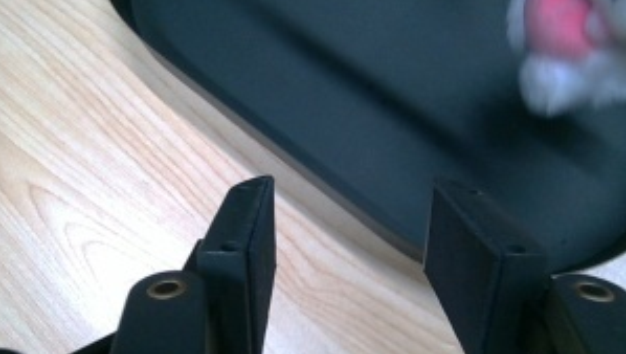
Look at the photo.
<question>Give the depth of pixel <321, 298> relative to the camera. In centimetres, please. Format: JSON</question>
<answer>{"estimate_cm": 19.8}</answer>
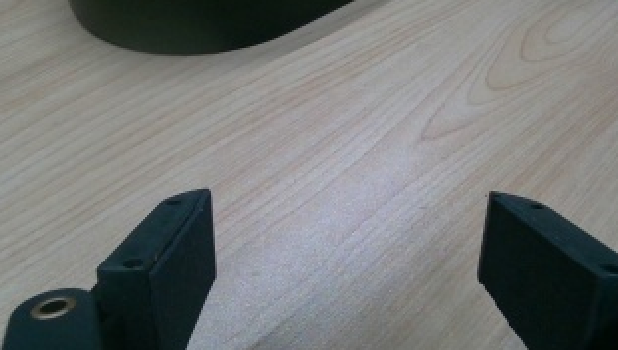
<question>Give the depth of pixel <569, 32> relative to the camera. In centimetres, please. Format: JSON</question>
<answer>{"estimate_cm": 21.7}</answer>
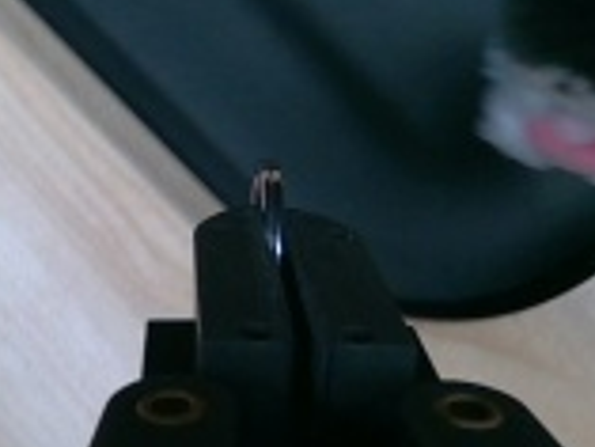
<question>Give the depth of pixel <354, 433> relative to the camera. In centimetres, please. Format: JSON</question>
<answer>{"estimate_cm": 8.0}</answer>
